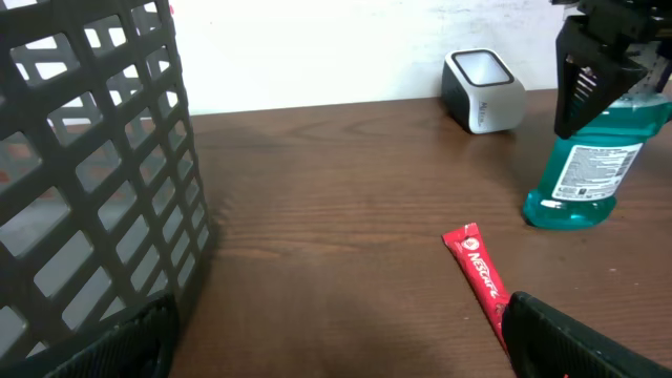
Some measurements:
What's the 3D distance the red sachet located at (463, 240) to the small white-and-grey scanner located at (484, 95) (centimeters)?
23.7 centimeters
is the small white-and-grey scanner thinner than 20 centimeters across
Yes
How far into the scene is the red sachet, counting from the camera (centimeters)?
31.3 centimeters
